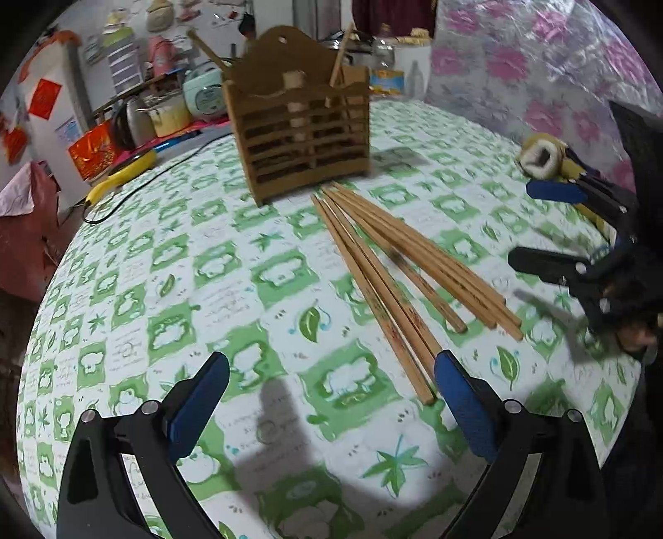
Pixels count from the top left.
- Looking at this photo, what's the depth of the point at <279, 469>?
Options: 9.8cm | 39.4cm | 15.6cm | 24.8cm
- 9.8cm
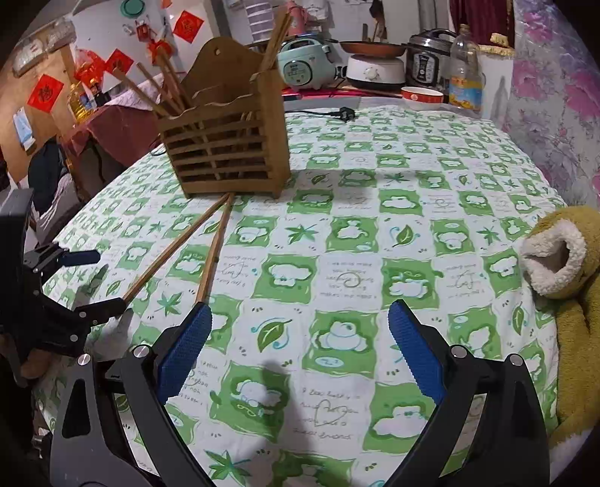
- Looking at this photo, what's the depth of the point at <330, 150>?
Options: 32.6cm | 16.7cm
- 32.6cm
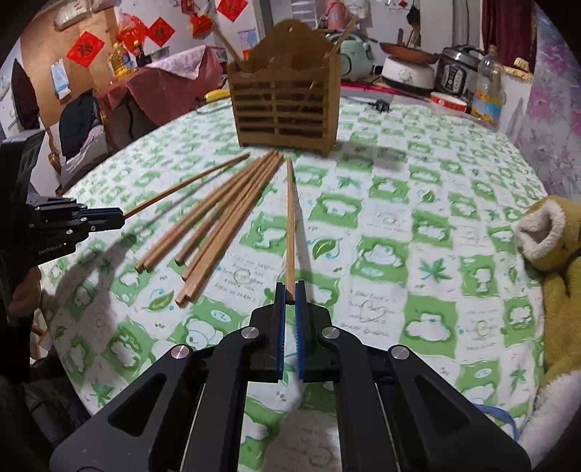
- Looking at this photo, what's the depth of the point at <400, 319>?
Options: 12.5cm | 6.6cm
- 12.5cm
